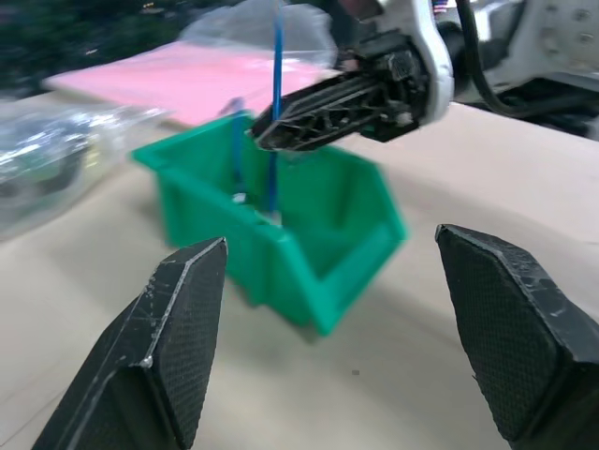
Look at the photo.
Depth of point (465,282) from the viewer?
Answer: Looking through the camera, point (465,282) is about 8.5 cm away.
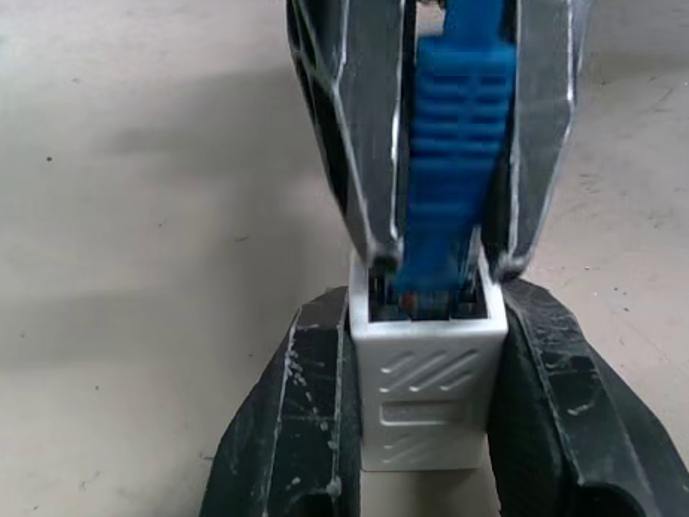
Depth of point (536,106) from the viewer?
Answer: Looking through the camera, point (536,106) is about 6.8 cm away.
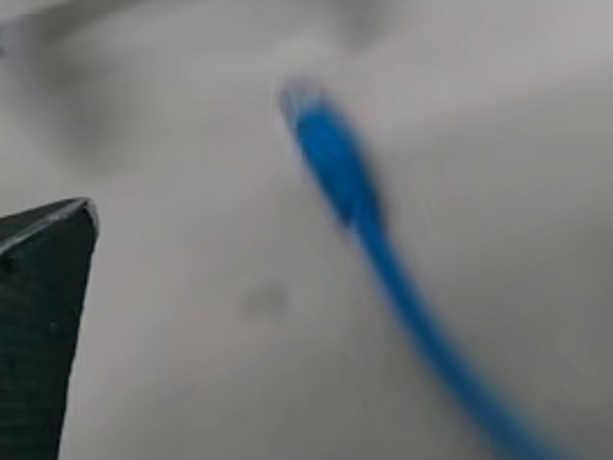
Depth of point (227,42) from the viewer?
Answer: Looking through the camera, point (227,42) is about 22.2 cm away.
